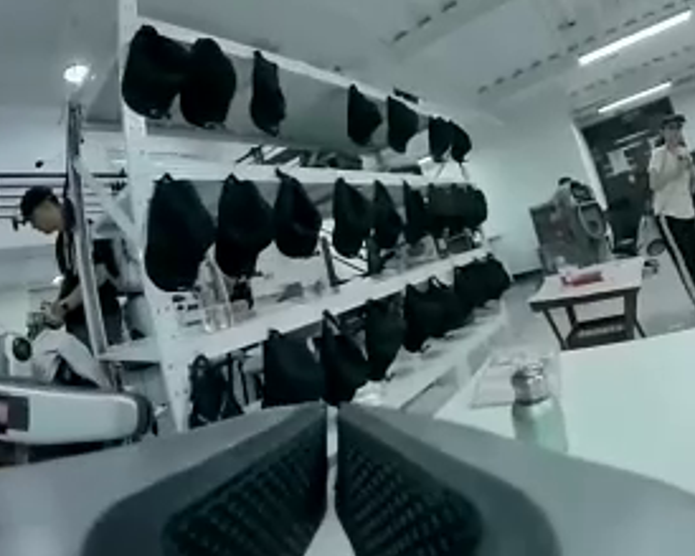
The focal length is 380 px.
[INFO] the bottle near (536, 407) depth (cm): 49
[INFO] camera depth of point (561, 437) (cm): 49
[INFO] camera depth of point (186, 77) (cm): 81
[INFO] Euclidean point (599, 90)–the bottle near (536, 407) (cm): 581
[INFO] range point (607, 285) to point (186, 77) (cm): 222
[INFO] direct distance point (290, 333)–point (561, 100) (cm): 504
[INFO] depth order point (539, 128) vs point (290, 333) - farther: point (539, 128)
